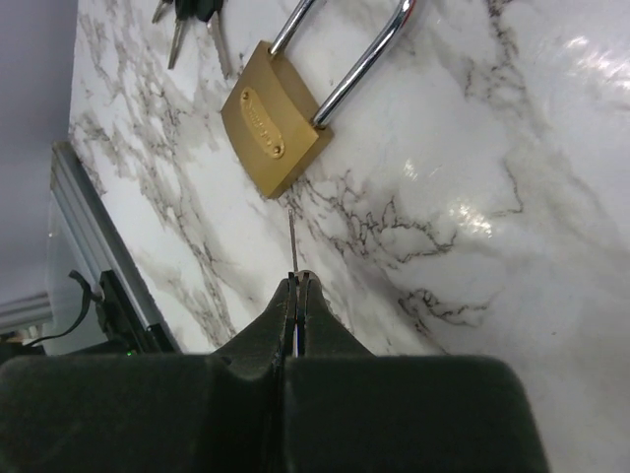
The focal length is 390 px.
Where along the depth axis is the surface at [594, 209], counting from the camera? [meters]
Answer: ~0.108 meters
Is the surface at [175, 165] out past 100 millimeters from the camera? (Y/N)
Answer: Y
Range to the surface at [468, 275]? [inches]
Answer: ~5.4 inches
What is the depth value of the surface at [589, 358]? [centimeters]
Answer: ~11.4 centimeters
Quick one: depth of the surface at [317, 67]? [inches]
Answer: ~6.7 inches
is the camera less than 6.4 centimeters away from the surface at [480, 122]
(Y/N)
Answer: N
